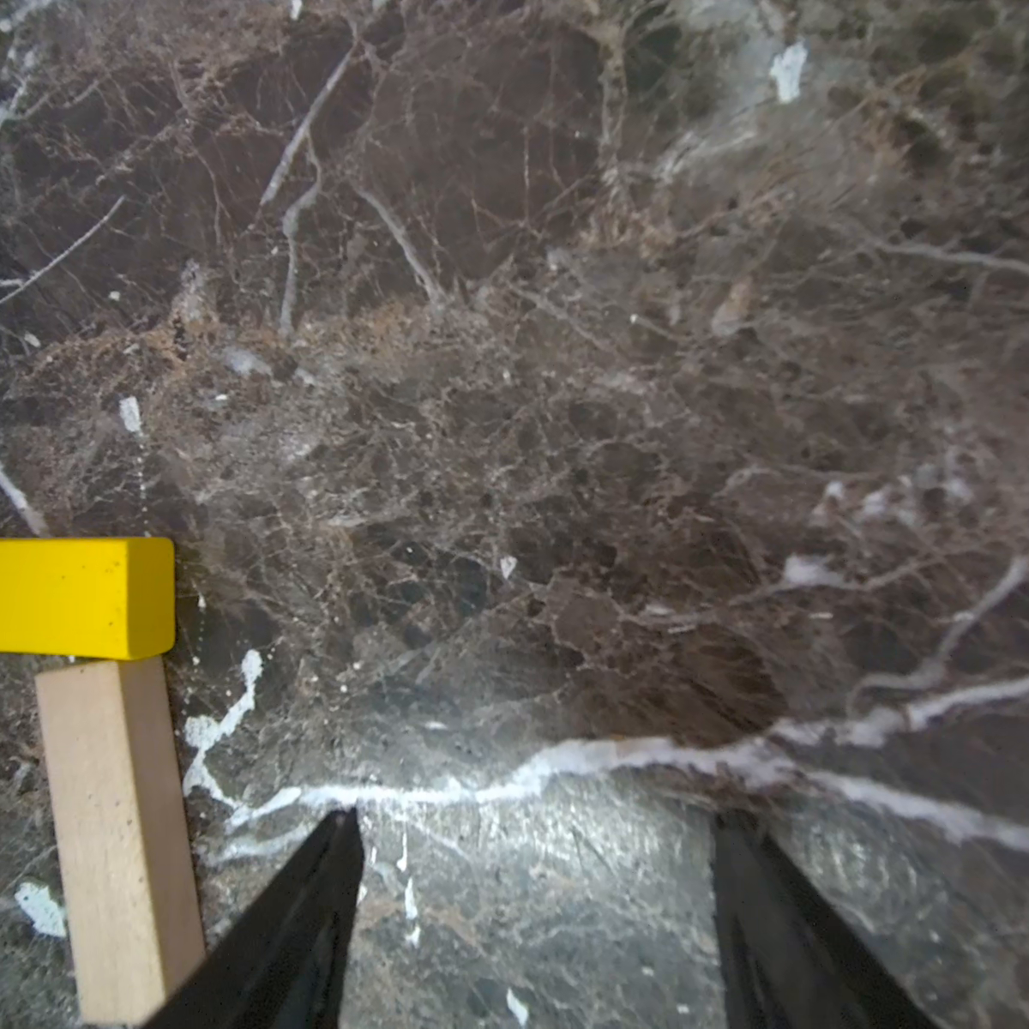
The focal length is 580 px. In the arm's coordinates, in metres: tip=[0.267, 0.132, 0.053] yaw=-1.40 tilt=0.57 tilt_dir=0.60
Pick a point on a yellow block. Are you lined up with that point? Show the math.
Yellow block: pixel (78, 598)
Going straight down, the gripper lands at: (583, 756)
Offset right in the picture ~ -0.133 m
Offset up in the picture ~ 0.033 m
Picture right, in the arm's axes = (cos(yaw), sin(yaw)) = (cos(-1.40), sin(-1.40)) = (0.170, -0.985)
Picture up, in the arm's axes = (-sin(yaw), cos(yaw)) = (0.985, 0.170)
Move = offset right * picture right + offset up * picture up = -0.133 * (0.170, -0.985) + 0.033 * (0.985, 0.170) = (0.010, 0.137) m
Goal = tip + move = (0.267, 0.132) + (0.010, 0.137) = (0.277, 0.269) m
Distance to move = sqrt(0.010**2 + 0.137**2) = 0.137 m
Lined up (within 0.02 m)? 0.137 >= 0.02, so no
